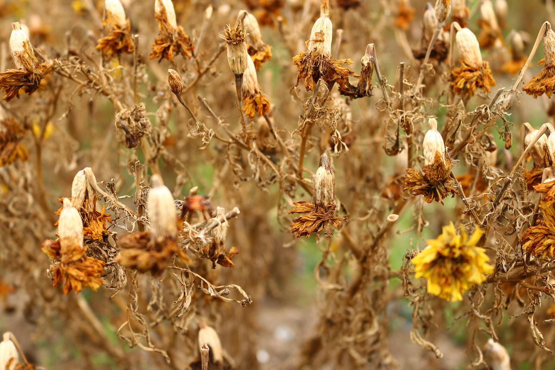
1. Which is farther away in this picture, the pale seed capsule at column 161, row 211 or the withered flower head at column 471, row 66? Reply in plain English.
Of the pale seed capsule at column 161, row 211 and the withered flower head at column 471, row 66, the more distant from the viewpoint is the withered flower head.
2. Estimate depth: the surface at column 539, row 152. (in cm) Reply in plain English.
The camera is separated from the surface at column 539, row 152 by 35 cm.
3. The surface at column 95, row 267 is how far from the camera in cm? Reply in plain English.
From the viewpoint of this photo, the surface at column 95, row 267 is 31 cm away.
4. Range to the surface at column 468, row 270 in cm? Reply in plain English.
From the lens, the surface at column 468, row 270 is about 30 cm away.
